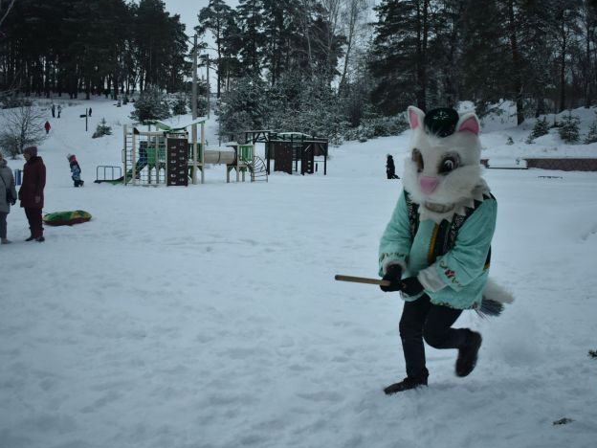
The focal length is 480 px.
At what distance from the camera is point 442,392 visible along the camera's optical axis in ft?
9.70

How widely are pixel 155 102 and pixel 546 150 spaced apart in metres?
29.6

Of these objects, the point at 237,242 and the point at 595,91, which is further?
the point at 595,91

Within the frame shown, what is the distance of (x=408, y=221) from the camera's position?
2.91 metres

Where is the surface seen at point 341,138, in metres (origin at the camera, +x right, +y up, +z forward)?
(2.98, 5.97, 33.06)

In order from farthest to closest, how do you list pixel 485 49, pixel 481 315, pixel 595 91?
pixel 595 91
pixel 485 49
pixel 481 315

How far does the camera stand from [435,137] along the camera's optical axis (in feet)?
8.71

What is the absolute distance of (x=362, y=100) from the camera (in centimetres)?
3727

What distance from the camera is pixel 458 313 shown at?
9.18 ft

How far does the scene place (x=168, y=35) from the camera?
191ft

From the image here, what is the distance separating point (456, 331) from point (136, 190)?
48.9ft

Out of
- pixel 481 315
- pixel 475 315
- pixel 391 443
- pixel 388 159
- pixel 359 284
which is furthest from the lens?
pixel 388 159

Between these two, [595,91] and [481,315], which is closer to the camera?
[481,315]

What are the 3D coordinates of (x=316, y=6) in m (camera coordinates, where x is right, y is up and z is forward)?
(1.41, 17.17, 37.43)

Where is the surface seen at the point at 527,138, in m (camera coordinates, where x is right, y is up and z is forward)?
(12.80, 4.78, 26.31)

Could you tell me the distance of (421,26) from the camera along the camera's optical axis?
1240 inches

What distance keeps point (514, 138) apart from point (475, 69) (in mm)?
4931

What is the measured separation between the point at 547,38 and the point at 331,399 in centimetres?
3267

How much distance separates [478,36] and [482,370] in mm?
29894

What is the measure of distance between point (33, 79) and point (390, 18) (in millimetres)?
45454

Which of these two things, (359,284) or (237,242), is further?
(237,242)

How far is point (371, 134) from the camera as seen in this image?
3290cm

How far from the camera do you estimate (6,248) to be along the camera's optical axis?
743 cm
